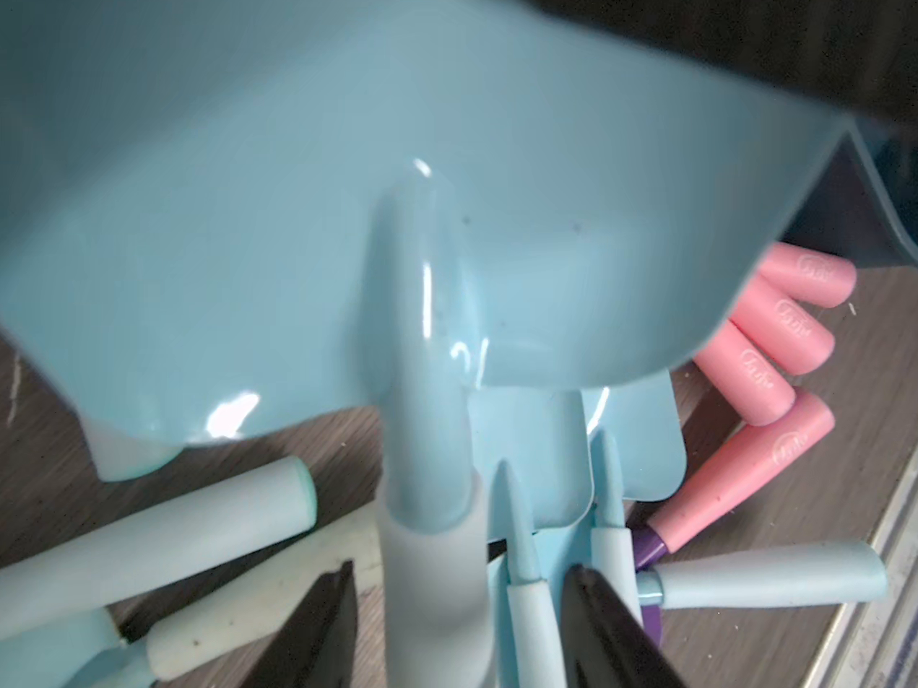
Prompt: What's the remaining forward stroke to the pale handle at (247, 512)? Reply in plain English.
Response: 5.2 cm.

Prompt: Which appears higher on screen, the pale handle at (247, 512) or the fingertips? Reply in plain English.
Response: The pale handle at (247, 512) is higher in the picture.

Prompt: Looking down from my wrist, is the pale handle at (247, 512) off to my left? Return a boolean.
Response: True

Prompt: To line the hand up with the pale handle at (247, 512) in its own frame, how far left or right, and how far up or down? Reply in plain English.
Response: It's 6.6 cm to the left and 3.3 cm down.

